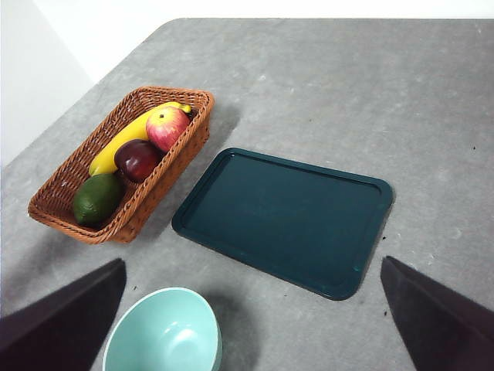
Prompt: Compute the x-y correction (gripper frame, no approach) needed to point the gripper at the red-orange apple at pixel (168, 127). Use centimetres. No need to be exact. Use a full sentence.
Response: To line the gripper up with the red-orange apple at pixel (168, 127) in its own frame, it should move 13 centimetres to the left and 4 centimetres down.

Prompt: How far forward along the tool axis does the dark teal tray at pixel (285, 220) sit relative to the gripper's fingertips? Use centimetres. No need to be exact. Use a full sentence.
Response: Projected onto the approach axis, the distance from the fingertips to the dark teal tray at pixel (285, 220) comes to 29 centimetres.

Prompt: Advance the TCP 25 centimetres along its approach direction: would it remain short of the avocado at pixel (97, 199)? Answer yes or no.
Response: Yes

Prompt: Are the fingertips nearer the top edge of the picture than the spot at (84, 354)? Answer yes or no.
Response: Yes.

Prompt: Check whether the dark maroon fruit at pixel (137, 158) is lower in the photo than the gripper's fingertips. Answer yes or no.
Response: No.

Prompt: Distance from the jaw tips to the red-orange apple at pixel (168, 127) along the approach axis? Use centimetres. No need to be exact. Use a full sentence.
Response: The approach-axis offset between the TCP and the red-orange apple at pixel (168, 127) is 42 centimetres.

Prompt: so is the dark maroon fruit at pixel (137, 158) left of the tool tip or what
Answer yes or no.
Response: Yes

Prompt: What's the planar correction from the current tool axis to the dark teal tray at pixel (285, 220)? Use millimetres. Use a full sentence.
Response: In the gripper's frame, pointing the fingers straight at the dark teal tray at pixel (285, 220) calls for a shift of 42 millimetres to the right and 132 millimetres down.

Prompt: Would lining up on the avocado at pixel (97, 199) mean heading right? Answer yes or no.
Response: No

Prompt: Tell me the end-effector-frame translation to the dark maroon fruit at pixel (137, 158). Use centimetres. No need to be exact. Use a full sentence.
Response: Using the gripper's own axes, the move from the fingertips to the dark maroon fruit at pixel (137, 158) is 17 centimetres to the left, 8 centimetres down and 39 centimetres forward.

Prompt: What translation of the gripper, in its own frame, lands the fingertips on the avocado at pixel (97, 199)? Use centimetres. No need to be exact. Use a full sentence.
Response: In the end effector's own frame, reaching the avocado at pixel (97, 199) takes a move of 22 centimetres to the left, 13 centimetres down and 35 centimetres forward.

